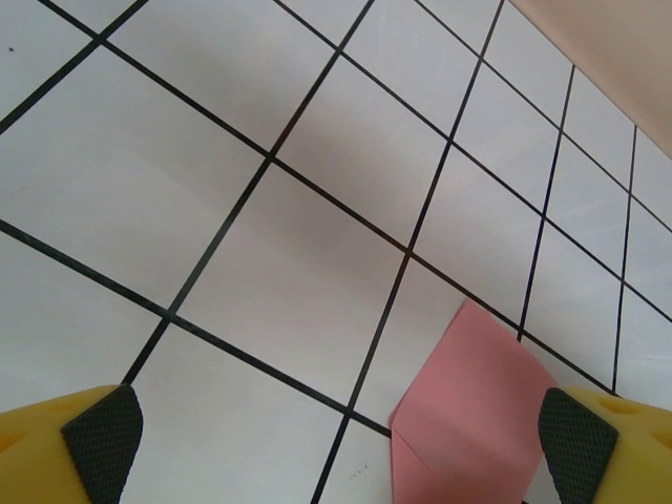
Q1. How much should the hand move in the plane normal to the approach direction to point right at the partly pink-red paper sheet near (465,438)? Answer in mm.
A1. 73 right, 127 down

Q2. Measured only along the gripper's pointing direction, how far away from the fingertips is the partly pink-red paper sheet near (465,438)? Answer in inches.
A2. 4

